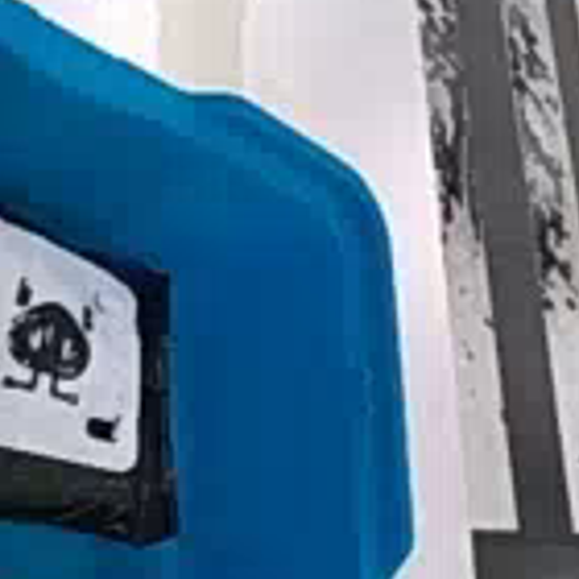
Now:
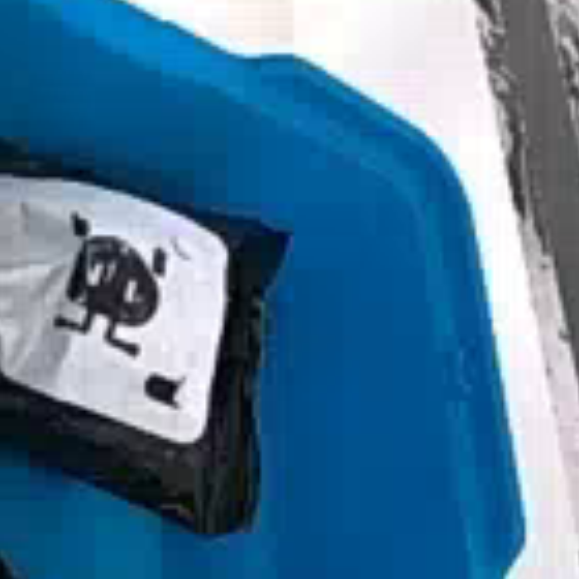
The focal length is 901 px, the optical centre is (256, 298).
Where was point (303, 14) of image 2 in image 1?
[251, 26]
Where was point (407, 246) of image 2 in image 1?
[326, 269]
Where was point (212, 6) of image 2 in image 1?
[164, 16]
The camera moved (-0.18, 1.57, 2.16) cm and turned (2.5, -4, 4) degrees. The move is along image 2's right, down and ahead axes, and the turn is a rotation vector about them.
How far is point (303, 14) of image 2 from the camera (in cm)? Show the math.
In image 1: (251, 26)
Lens distortion: small
Corrected for the turn = (251, 26) rotated by (-2.5, 4, -4) degrees = (296, 67)
Disparity in y = 67 - 14 = 53 px
Pixels from centre = 67 - 298 = -231 px
Depth = (focal length * move down - pixels from centre * move ahead) / disparity = (901 * 1.57 - (-231) * 2.16) / 53 = (1414.57 - (-498.96)) / 53 = 1913.53 / 53 = 36.1 cm
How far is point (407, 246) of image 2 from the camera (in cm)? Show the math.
In image 1: (326, 269)
Lens distortion: small
Corrected for the turn = (326, 269) rotated by (-2.5, 4, -4) degrees = (389, 301)
Disparity in y = 301 - 246 = 55 px
Pixels from centre = 301 - 298 = 3 px
Depth = (focal length * move down - pixels from centre * move ahead) / disparity = (901 * 1.57 - 3 * 2.16) / 55 = (1414.57 - 6.48) / 55 = 1408.09 / 55 = 25.6 cm
